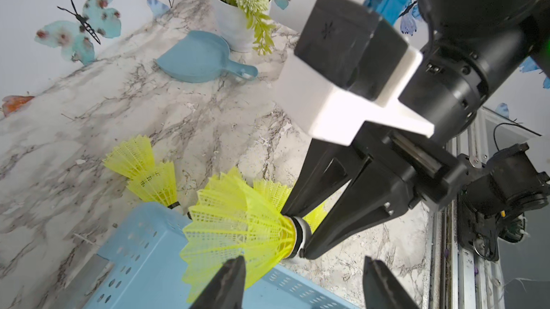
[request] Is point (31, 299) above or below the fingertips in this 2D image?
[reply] In the 2D image, point (31, 299) is below the fingertips.
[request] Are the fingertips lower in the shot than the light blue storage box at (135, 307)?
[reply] No.
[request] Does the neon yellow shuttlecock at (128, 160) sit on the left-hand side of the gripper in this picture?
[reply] Yes
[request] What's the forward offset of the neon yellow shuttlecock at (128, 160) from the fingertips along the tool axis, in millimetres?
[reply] About 226 millimetres, forward only.
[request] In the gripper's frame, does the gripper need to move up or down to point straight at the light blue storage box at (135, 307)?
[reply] In the gripper's own frame, the vertical direction toward the light blue storage box at (135, 307) is down.
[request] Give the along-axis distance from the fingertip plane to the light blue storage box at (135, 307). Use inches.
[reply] Something like 4.2 inches.
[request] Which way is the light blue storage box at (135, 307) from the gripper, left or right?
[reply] Hmm, left.
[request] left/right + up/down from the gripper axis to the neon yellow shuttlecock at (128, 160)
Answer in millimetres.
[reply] Move the gripper 247 millimetres to the left and 99 millimetres down.
